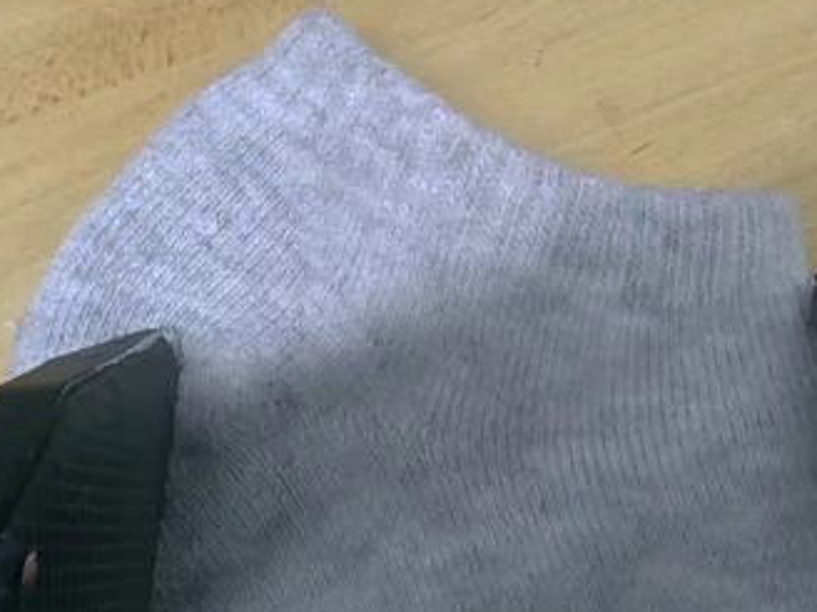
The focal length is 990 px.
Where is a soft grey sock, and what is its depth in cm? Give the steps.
Location: (519, 498)
Endpoints: (169, 510), (803, 319)
Size in pixels = sqrt((803 - 169)**2 + (510 - 319)**2) = 662 px
Physical size ~ 7.0 cm
Distance = focal length * physical size / size in pixels = 990 * 7.0 / 662 = 10.5 cm
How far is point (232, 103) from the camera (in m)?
0.118
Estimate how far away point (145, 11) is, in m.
0.132
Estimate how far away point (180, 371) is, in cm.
10.4
